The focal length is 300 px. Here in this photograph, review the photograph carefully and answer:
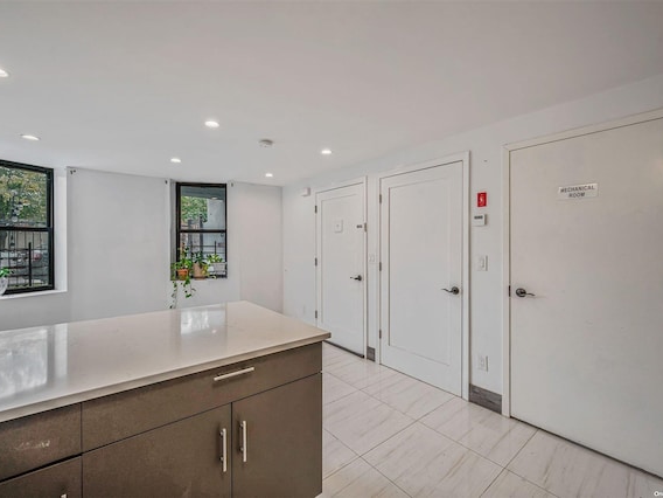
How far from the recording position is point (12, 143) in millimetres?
2726

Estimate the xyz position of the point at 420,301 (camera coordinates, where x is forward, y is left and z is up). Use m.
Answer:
(2.98, -0.88, -0.51)

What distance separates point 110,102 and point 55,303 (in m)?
3.00

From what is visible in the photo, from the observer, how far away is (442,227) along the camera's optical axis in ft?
9.14

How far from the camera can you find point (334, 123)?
2379mm

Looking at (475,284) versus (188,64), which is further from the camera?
(475,284)

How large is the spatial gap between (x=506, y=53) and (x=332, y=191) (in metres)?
2.60

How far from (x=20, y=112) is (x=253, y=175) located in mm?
2424

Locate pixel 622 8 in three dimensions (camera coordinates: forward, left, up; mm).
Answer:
(1278, -1204, 993)

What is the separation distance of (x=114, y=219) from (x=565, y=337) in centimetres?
504

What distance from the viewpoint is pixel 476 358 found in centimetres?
256

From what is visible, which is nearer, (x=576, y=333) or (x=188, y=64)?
(x=188, y=64)

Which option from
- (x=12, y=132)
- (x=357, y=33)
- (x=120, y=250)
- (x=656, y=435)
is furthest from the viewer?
(x=120, y=250)

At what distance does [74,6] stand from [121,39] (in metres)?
0.20

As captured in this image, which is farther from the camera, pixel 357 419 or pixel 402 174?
pixel 402 174

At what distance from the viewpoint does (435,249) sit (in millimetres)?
2840

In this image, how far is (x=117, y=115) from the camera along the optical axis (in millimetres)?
2157

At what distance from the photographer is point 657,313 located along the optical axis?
179 cm

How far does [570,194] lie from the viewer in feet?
6.81

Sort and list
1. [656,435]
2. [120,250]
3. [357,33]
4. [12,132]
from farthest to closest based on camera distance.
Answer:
[120,250] → [12,132] → [656,435] → [357,33]

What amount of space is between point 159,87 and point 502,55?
6.32 feet

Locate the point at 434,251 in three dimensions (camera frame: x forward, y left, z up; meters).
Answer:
(2.85, -0.97, -0.03)

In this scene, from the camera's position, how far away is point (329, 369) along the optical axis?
322 centimetres
